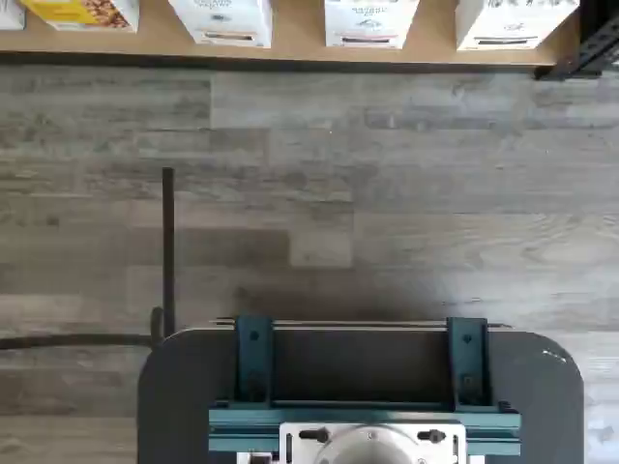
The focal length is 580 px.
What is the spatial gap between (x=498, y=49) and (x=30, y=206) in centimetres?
81.4

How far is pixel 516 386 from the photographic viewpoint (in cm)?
64.1

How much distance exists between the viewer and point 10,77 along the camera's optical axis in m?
1.009

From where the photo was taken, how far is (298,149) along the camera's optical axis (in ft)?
3.263

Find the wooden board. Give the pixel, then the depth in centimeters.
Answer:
[299,43], 92.6 centimeters

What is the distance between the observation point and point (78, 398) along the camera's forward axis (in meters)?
0.997

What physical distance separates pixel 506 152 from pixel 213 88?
51.0cm

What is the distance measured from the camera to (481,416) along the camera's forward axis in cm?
56.8

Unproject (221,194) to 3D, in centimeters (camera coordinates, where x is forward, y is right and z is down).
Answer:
(99.6, -16.5, -8.2)

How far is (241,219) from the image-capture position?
995mm

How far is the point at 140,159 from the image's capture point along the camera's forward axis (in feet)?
3.281

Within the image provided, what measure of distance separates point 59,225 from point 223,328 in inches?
19.27

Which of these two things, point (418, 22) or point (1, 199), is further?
point (1, 199)

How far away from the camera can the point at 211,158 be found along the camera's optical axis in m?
0.997

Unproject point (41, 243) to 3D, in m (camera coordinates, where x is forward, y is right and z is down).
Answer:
(1.005, -0.473, 0.001)

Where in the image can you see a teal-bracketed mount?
(364, 417)

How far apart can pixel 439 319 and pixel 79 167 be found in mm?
664

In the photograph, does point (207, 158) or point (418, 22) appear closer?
point (418, 22)
